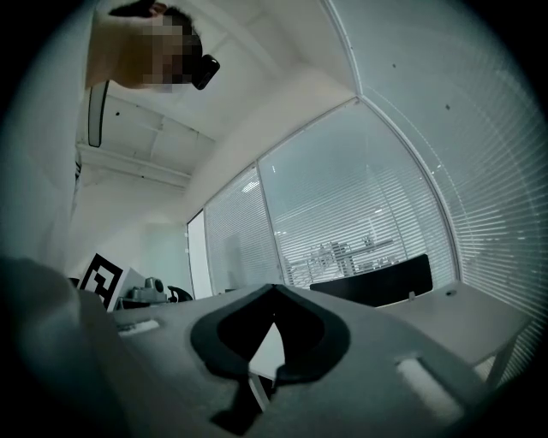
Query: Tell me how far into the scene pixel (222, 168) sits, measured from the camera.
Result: 1.76 meters
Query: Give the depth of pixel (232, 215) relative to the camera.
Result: 1.46 meters
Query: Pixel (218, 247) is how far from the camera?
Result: 1.55 meters
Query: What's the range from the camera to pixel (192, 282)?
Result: 2.00 meters
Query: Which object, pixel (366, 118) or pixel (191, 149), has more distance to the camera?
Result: pixel (191, 149)
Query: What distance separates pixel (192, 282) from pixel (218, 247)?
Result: 1.23 meters
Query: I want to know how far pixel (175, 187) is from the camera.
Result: 2.52 meters
